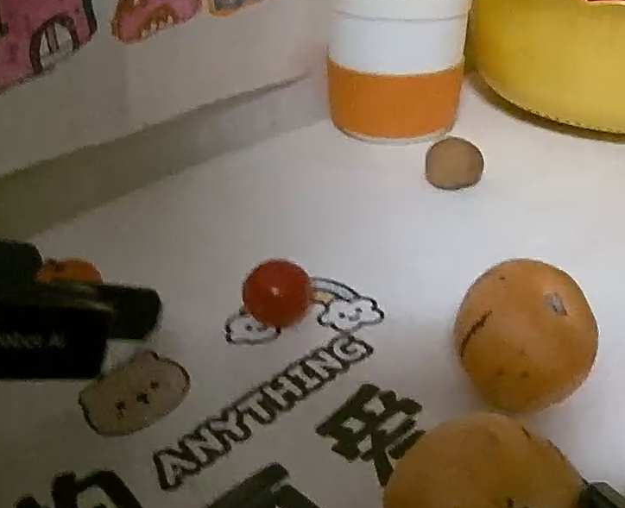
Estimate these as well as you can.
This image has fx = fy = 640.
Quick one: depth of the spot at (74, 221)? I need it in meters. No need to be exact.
0.31 m
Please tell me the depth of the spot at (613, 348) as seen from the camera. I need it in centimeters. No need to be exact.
22 cm
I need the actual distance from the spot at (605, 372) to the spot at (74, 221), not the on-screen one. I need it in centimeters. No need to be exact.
25 cm
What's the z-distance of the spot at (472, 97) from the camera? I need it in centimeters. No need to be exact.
43 cm
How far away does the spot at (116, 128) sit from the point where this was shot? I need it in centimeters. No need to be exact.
30 cm
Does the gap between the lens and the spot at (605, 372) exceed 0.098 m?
yes
